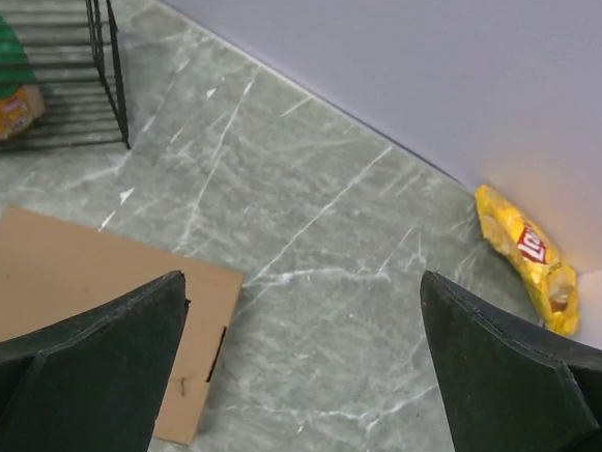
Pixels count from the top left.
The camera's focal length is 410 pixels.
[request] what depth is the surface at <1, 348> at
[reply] 8.1 cm
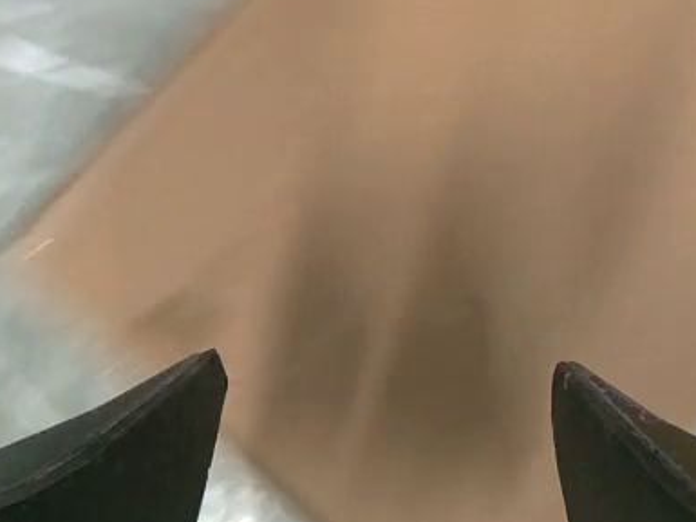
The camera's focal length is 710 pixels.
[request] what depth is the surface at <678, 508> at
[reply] 7.5 cm
